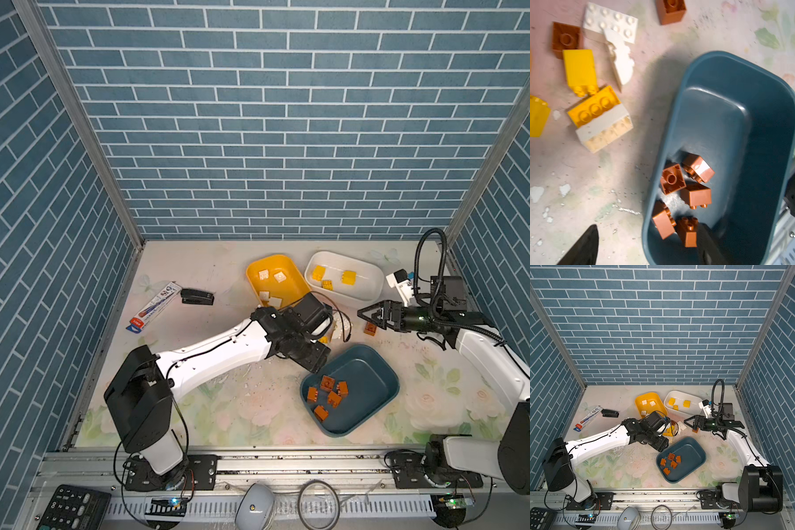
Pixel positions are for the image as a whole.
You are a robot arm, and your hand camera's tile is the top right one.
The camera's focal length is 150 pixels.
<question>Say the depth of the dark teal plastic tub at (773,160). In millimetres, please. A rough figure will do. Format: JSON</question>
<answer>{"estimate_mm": 198}</answer>
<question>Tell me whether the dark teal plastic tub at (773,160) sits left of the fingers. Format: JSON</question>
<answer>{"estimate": false}</answer>
